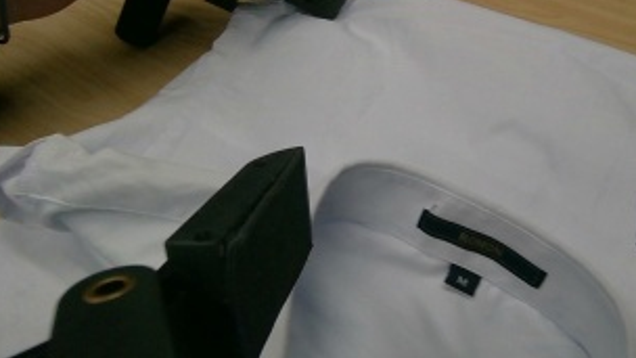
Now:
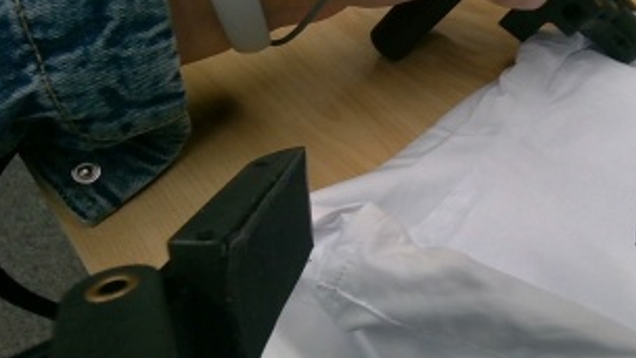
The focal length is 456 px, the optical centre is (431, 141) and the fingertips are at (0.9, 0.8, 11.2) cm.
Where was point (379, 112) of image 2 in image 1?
[126, 88]
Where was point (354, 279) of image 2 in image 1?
[36, 182]
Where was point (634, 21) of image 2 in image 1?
out of view
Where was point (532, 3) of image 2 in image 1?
out of view
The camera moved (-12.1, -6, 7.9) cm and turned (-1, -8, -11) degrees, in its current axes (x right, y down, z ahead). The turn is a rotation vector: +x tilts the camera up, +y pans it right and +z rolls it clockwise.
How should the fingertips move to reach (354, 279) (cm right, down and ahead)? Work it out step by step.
Same point in image 1: (36, 182)
Lens distortion: small
Corrected for the turn = (36, 182) rotated by (1, 8, 11) degrees = (136, 108)
Parallax in x = 136 - 354 = -218 px
Pixels from centre = 136 - 431 = -295 px
Depth = (focal length · move right - pixels from centre · move ahead) / parallax = (456 · (-12.1) - (-295) · 7.9) / (-218) = (-5517.6 - (-2330.5)) / (-218) = -3187.1 / (-218) = 14.6 cm
Right of the camera = (x - centre x) · depth / focal length = (354 - 431) · 14.6 / 456 = -2.5 cm
Down from the camera = (y - centre y) · depth / focal length = (279 - 141) · 14.6 / 456 = 4.4 cm
Offset = (right, down, depth) - fingertips = (-2.5, 4.4, 14.6) - (0.9, 0.8, 11.2) = (-3.4, 3.6, 3.4) cm
Between the fingers? no
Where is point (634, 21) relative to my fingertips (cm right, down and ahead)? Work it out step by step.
Same point in image 1: out of view, so can't triangulate
Estimated depth ≈ 23.6 cm
Right of the camera = (x - centre x) · depth / focal length = (634 - 431) · 23.6 / 456 = 10.5 cm
Down from the camera = (y - centre y) · depth / focal length = (21 - 141) · 23.6 / 456 = -6.2 cm
Offset = (right, down, depth) - fingertips = (10.5, -6.2, 23.6) - (0.9, 0.8, 11.2) = (9.6, -7.0, 12.4) cm
Between the fingers? no
